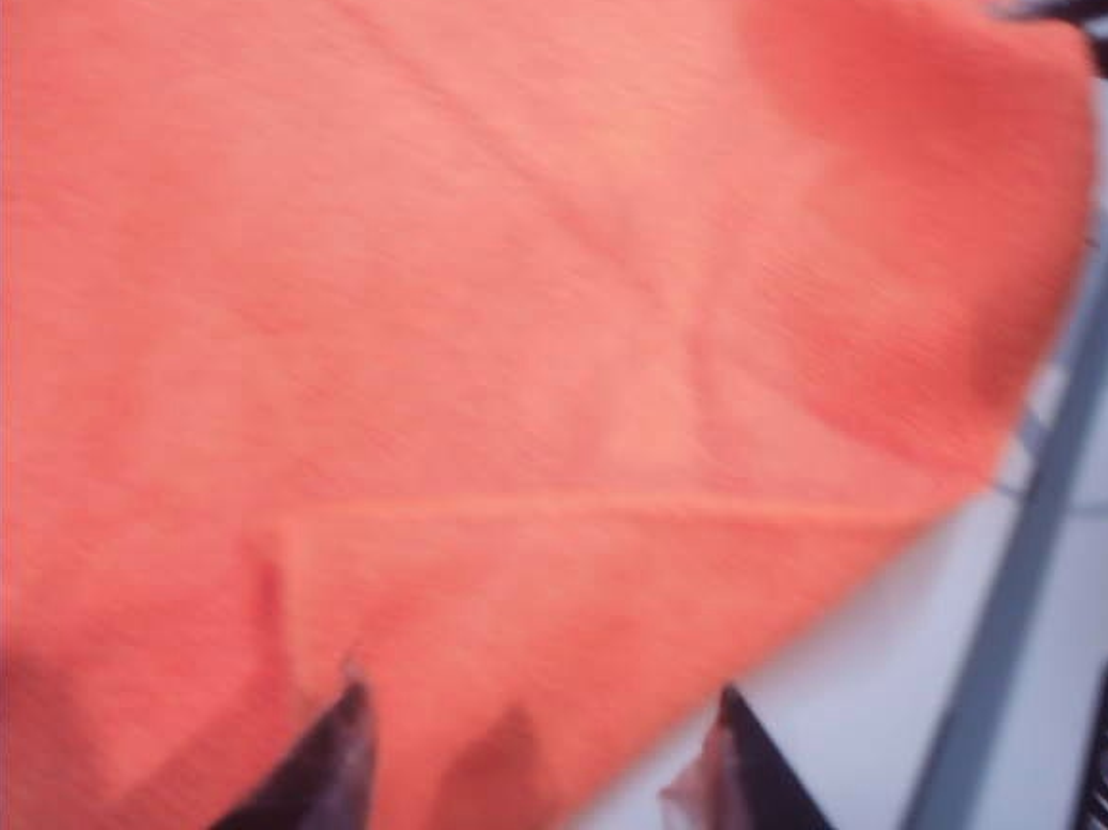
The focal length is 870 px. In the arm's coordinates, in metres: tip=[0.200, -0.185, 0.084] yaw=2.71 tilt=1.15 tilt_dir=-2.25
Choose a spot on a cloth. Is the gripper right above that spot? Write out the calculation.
Cloth: pixel (493, 292)
Where the gripper would land: (405, 781)
Offset right in the picture ≈ 0.005 m
Offset up in the picture ≈ 0.098 m
Picture right, in the arm's axes = (cos(yaw), sin(yaw)) = (cos(2.71), sin(2.71)) = (-0.908, 0.418)
Picture up, in the arm's axes = (-sin(yaw), cos(yaw)) = (-0.418, -0.908)
Move = offset right × picture right + offset up × picture up = 0.005 × (-0.908, 0.418) + 0.098 × (-0.418, -0.908) = (-0.046, -0.087) m
New position = tip + move = (0.200, -0.185) + (-0.046, -0.087) = (0.154, -0.272) m
Distance to move = √((-0.046)² + (-0.087)²) = 0.098 m
Lined up (within 0.02 m)? 0.098 ≥ 0.02, so no
